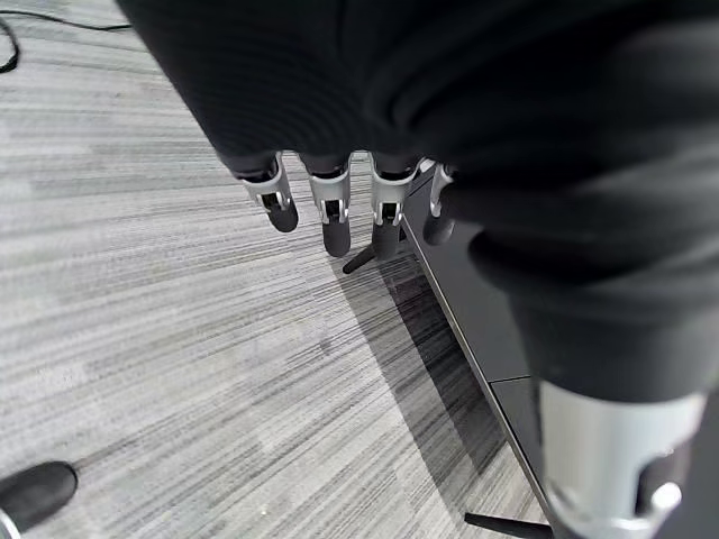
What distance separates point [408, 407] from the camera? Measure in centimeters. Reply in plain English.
I'd estimate 81.9 centimeters.
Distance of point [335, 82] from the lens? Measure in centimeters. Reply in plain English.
6.5 centimeters from the camera.
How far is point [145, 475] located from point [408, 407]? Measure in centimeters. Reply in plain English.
I'd say 52.3 centimeters.
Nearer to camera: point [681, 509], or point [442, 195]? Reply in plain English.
That's point [442, 195].
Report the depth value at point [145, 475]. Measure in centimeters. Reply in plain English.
That's 49.0 centimeters.
